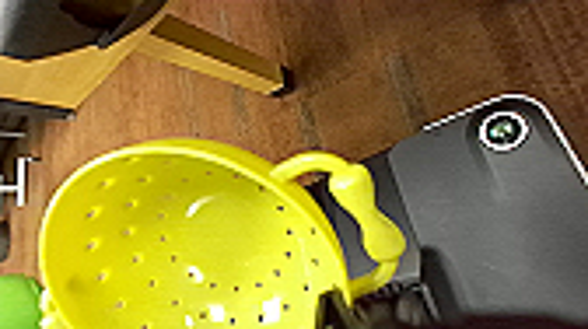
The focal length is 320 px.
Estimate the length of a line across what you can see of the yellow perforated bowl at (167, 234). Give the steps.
Actual span ~ 16.8 cm
Edges: (43, 234), (397, 234)
Span in the image = 397 - 43 = 354 px
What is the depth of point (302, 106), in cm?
103.0
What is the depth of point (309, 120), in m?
1.009
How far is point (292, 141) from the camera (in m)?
1.053
